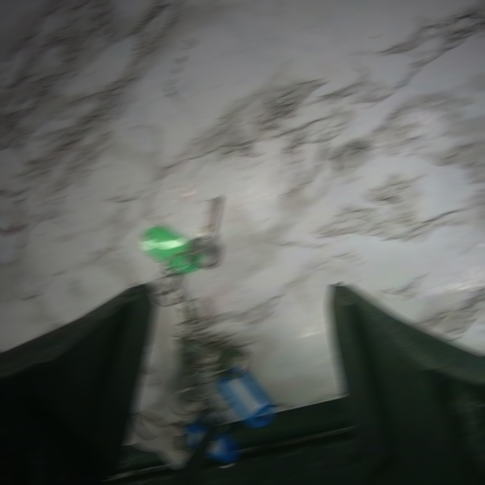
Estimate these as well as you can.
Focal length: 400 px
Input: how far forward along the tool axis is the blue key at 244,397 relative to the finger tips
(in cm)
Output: 2.2 cm
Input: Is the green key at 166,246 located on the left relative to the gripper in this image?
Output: Yes
